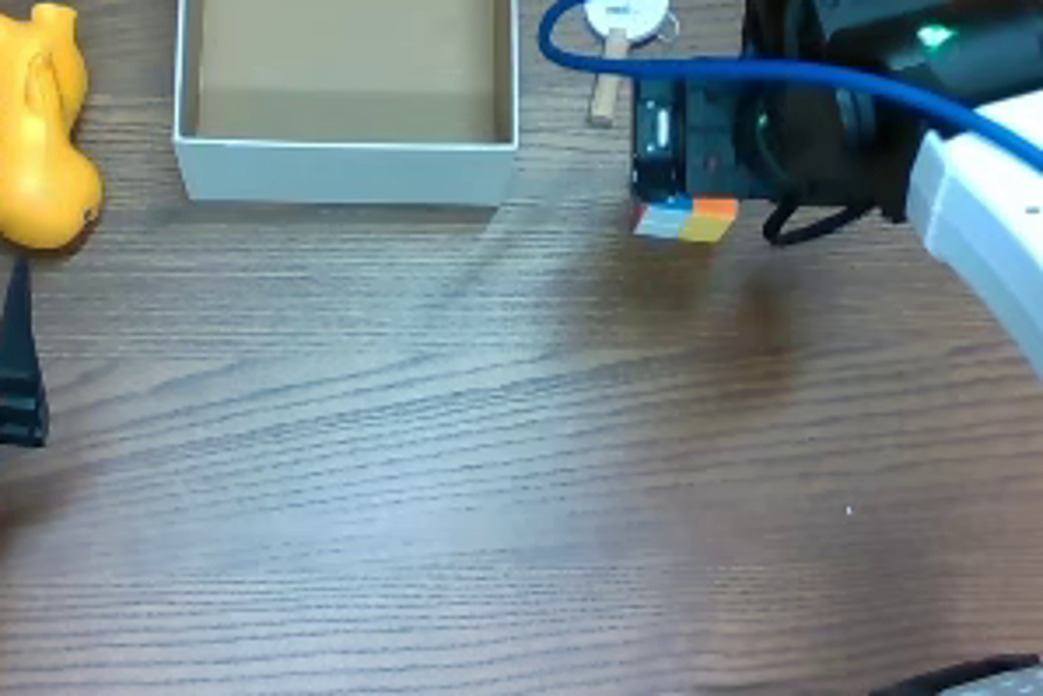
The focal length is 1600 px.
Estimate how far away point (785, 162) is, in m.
0.686
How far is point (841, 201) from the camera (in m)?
0.732
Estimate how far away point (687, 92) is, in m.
0.732
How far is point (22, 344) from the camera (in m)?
0.716
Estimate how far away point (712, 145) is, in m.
0.731
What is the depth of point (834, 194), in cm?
73.2
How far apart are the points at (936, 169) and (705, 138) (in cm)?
19.9
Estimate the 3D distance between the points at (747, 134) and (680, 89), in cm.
4.2
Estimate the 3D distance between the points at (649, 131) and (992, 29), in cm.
21.3
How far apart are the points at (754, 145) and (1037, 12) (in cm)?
16.9
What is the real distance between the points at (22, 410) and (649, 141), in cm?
31.3
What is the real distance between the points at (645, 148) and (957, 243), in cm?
22.0
